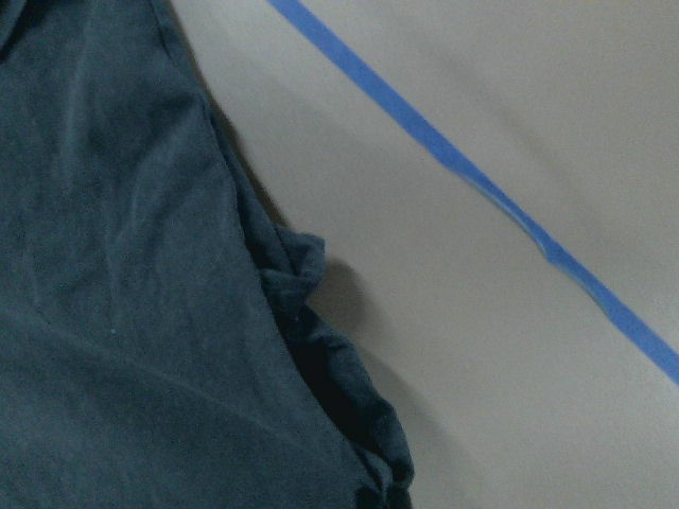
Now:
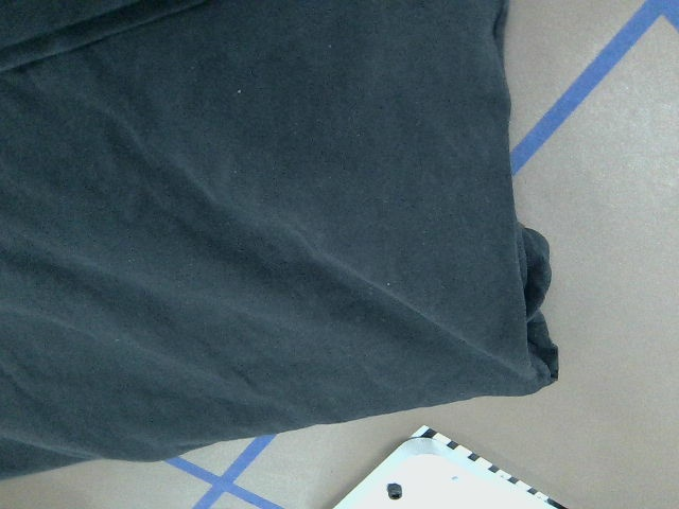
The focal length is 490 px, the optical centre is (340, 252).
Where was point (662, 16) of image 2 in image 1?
out of view
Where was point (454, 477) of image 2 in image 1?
out of view
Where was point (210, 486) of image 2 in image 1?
out of view
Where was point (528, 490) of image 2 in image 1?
out of view
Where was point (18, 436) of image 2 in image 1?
out of view
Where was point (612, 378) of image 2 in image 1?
out of view
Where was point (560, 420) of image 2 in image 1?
out of view
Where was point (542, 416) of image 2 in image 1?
out of view
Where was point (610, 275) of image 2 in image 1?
out of view
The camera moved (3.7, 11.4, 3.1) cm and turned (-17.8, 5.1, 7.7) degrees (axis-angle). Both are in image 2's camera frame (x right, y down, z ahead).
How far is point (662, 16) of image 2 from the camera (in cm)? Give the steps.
In image 1: out of view, so can't triangulate
Estimated depth ≈ 22.6 cm
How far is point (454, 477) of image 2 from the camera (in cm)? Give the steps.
In image 1: out of view, so can't triangulate
Estimated depth ≈ 33.2 cm
